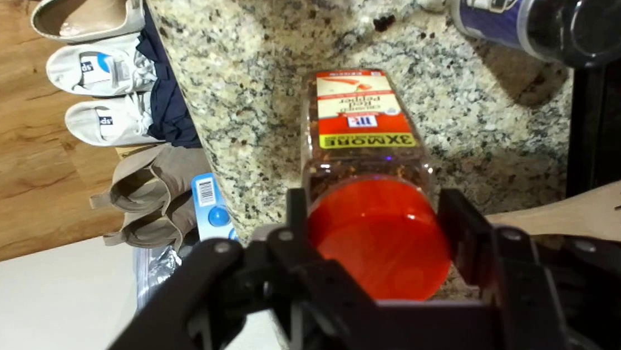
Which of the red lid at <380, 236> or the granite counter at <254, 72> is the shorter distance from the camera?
The red lid.

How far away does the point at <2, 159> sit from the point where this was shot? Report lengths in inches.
45.7 in.

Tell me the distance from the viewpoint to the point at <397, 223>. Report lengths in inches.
5.8 in.

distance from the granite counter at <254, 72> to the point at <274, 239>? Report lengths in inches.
7.3 in.

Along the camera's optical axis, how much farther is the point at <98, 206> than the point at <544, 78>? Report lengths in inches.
12.3 in.

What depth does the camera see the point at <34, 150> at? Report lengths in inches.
45.6 in.

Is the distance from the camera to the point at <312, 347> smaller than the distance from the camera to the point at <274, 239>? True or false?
True.

